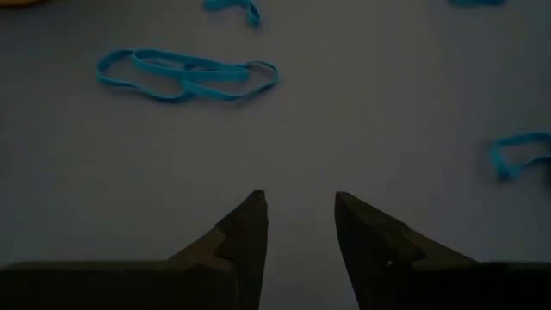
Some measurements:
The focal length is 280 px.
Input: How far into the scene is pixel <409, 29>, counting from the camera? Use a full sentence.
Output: Pixel <409, 29> has a depth from the camera of 0.280 m.
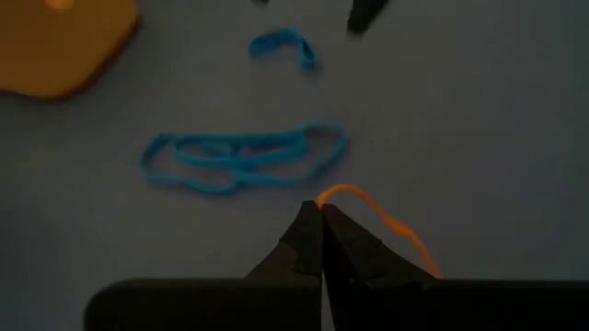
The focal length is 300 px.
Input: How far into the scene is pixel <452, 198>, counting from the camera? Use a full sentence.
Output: Pixel <452, 198> has a depth from the camera of 0.163 m.
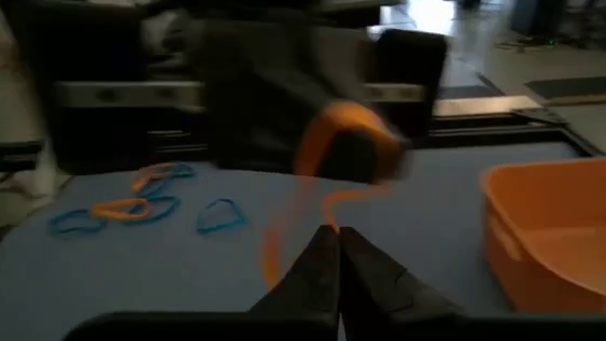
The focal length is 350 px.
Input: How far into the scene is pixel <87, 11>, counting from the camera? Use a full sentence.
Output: Pixel <87, 11> has a depth from the camera of 0.125 m.
